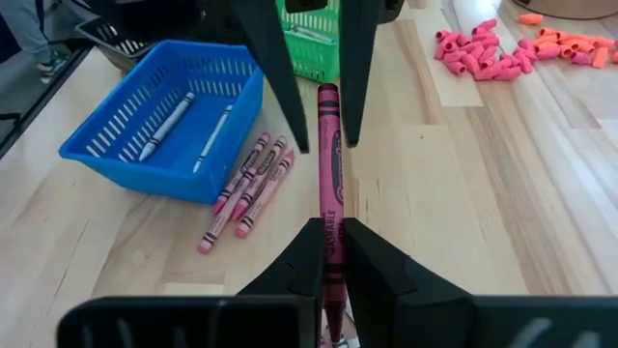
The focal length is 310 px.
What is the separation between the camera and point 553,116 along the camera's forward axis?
29.5 cm

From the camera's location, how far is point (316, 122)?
0.307 metres

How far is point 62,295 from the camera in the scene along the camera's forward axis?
0.216 metres

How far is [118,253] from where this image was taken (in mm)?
233

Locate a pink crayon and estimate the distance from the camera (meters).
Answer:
[329, 185], 0.108 meters

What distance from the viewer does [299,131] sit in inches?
4.64

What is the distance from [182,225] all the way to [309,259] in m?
0.198

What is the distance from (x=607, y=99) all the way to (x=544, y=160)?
0.120 metres

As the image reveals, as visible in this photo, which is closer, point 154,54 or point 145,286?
point 145,286

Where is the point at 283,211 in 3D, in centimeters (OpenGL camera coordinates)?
(-1.9, -2.8, -24.8)

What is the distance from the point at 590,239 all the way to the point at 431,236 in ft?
0.366

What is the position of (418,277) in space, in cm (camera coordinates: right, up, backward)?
(2.3, -2.1, -6.5)

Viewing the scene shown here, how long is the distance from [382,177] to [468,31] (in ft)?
0.871

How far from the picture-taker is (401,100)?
321mm

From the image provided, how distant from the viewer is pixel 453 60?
1.137 ft

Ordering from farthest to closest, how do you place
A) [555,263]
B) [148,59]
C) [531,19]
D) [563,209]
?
[531,19], [148,59], [563,209], [555,263]

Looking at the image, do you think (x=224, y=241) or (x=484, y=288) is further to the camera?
(x=224, y=241)

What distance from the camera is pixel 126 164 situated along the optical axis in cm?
21.0
